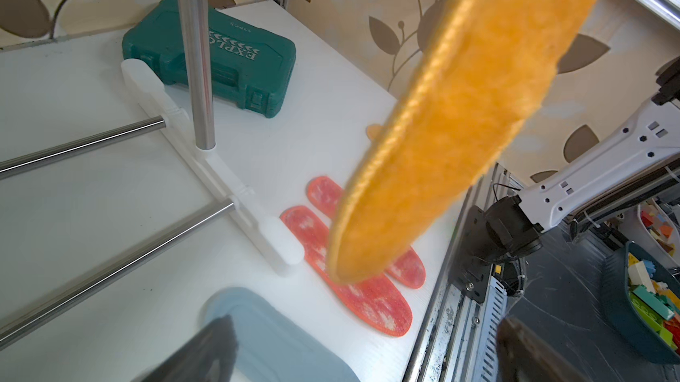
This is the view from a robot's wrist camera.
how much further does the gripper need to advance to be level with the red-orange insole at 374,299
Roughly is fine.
22 centimeters.
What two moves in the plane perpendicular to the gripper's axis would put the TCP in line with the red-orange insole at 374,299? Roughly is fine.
Shift 1 centimeter right and 24 centimeters down.
